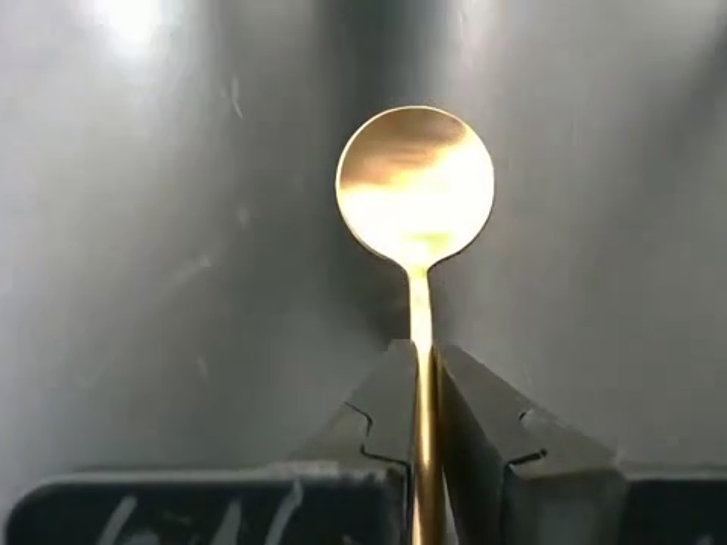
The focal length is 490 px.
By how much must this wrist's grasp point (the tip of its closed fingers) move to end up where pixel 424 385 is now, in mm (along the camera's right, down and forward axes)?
(-3, 1, -19)

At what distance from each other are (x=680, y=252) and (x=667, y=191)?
0.087 feet

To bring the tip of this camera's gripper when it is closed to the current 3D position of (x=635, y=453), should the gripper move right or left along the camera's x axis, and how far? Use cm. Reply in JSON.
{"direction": "right", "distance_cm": 5.5}

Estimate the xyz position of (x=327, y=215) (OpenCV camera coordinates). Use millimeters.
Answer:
(-12, -19, 168)

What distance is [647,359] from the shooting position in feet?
0.440

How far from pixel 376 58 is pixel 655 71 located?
11.9cm

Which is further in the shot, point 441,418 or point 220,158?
point 220,158

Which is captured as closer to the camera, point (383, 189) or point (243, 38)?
point (383, 189)

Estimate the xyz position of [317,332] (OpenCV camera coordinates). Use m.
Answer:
(-0.014, 0.018, 0.145)

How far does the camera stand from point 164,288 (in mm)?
156

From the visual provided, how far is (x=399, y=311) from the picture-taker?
14.8 cm

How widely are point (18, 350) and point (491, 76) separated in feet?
0.646

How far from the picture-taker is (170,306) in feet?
0.500

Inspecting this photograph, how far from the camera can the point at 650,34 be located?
8.56 inches

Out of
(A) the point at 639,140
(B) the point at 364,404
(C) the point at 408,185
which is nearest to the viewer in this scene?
(B) the point at 364,404

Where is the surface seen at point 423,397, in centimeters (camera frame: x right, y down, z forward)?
(1.1, 2.3, 8.8)

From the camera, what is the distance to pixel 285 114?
19.6 cm

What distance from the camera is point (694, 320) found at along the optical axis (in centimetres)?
14.1

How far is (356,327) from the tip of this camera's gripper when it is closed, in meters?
0.040

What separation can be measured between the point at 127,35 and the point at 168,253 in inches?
5.11

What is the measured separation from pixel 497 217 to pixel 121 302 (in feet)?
0.408

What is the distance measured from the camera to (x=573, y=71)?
0.205 metres

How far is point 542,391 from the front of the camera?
0.429 ft

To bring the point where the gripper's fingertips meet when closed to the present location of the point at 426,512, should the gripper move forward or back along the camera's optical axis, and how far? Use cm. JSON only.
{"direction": "back", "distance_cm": 2.8}

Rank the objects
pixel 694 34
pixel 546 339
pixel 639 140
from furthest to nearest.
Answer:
pixel 694 34
pixel 639 140
pixel 546 339

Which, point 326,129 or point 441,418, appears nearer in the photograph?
point 441,418

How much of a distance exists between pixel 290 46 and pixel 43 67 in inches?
4.27
